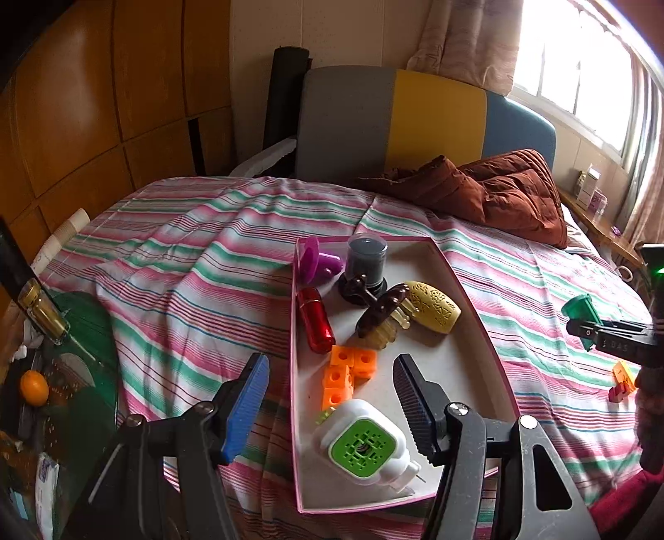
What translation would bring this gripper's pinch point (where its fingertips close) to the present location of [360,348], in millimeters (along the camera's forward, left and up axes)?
(113, -28, -20)

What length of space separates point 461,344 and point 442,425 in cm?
19.9

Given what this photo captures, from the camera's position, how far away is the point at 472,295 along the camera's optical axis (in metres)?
0.297

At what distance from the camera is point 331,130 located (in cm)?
91.3

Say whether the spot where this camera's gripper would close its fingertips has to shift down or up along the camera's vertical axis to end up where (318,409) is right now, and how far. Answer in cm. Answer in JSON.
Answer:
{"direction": "down", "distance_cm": 6.6}

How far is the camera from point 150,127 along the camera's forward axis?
71.1cm

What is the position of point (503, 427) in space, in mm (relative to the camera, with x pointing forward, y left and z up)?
(65, -60, -47)

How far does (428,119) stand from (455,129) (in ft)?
0.354

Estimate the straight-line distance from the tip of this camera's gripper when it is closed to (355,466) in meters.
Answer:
0.080

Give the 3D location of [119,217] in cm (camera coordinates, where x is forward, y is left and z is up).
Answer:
(50.3, 57.4, 20.1)

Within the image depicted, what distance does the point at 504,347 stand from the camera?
24.2 cm

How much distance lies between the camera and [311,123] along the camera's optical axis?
0.914 m

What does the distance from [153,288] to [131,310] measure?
4.9 cm

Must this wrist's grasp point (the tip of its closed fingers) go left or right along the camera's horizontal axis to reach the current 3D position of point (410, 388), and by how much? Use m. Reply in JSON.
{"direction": "right", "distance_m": 0.032}

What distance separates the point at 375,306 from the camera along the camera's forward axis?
22.6 centimetres

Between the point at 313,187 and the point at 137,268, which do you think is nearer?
the point at 137,268

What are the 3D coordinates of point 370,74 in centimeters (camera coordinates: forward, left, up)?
(71.8, -15.2, 83.3)

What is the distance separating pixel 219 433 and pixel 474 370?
0.237 m

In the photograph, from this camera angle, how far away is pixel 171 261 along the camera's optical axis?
356mm

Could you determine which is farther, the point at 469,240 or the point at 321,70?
the point at 321,70

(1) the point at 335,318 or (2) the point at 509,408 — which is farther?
(1) the point at 335,318

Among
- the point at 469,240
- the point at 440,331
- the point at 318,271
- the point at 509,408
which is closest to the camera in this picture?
the point at 509,408

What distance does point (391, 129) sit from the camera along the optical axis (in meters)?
0.839

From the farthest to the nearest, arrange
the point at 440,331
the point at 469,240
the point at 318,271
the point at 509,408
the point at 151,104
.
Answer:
the point at 151,104
the point at 469,240
the point at 318,271
the point at 440,331
the point at 509,408

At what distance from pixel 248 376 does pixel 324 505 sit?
0.459 feet

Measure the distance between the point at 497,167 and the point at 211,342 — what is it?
74.8cm

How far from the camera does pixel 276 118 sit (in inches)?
41.50
